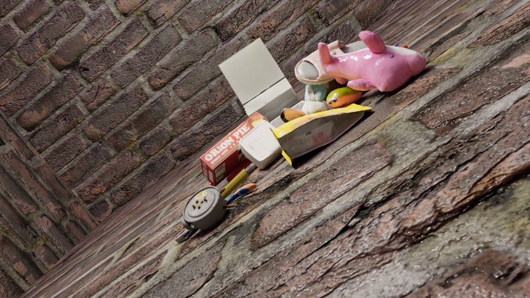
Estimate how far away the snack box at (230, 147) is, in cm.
115.2
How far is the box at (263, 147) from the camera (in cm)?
109.7
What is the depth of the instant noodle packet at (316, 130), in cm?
91.1
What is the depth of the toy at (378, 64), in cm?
91.3
